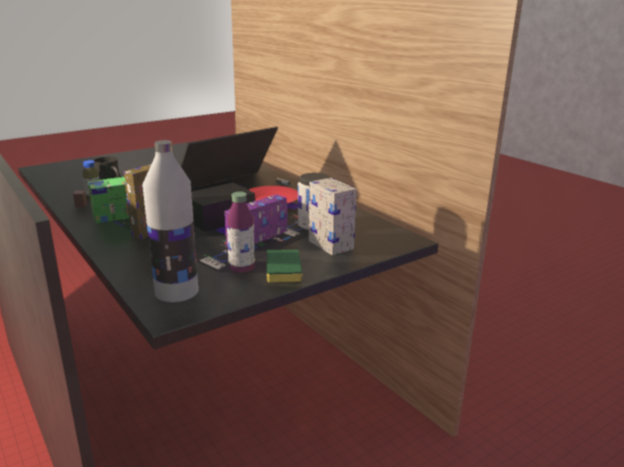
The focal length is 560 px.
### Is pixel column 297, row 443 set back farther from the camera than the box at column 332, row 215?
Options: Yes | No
Yes

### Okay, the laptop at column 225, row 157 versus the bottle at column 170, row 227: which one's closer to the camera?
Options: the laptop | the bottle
the bottle

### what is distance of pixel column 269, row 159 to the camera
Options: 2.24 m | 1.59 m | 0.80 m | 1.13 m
2.24 m

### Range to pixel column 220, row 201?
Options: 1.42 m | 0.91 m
1.42 m

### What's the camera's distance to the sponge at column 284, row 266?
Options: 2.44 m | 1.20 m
1.20 m

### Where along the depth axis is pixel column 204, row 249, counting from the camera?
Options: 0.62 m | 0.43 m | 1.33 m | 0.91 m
1.33 m

